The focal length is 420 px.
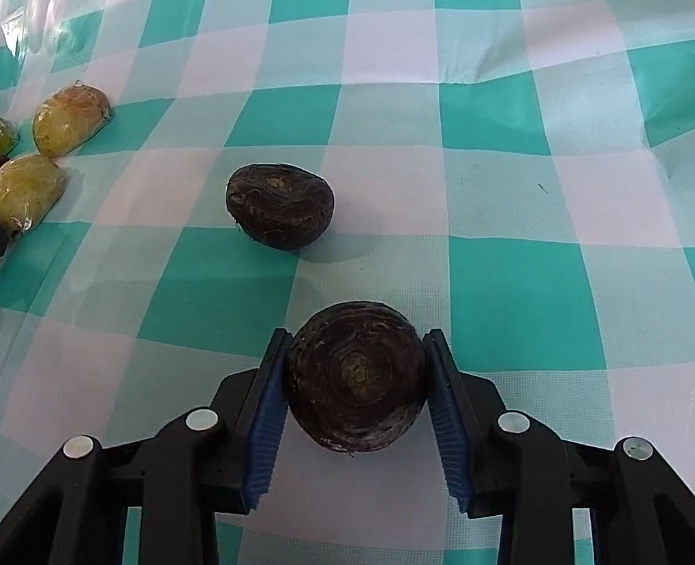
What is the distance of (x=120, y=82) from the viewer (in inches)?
10.38

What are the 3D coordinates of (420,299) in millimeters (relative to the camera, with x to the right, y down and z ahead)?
(26, 6, 149)

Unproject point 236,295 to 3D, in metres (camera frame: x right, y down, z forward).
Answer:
(-0.042, 0.005, 0.156)

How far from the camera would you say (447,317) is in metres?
0.143

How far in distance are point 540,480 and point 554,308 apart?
0.091 meters

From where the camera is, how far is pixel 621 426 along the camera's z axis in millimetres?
112

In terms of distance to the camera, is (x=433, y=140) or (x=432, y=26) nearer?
(x=433, y=140)

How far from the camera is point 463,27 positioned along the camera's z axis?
21.9cm

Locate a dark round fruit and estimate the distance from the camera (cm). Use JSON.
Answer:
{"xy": [355, 386], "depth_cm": 10.4}

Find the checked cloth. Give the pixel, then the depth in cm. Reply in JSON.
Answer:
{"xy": [491, 127], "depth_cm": 20.2}

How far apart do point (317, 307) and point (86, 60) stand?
32.1 cm

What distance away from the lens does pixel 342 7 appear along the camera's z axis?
23.6cm

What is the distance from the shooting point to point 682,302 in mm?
133

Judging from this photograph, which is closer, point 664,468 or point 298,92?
point 664,468

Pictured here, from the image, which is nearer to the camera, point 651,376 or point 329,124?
point 651,376

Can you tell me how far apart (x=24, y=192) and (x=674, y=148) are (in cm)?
34.8

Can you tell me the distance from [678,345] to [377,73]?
215 millimetres

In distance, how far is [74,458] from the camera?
66 millimetres

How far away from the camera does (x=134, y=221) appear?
18.4cm
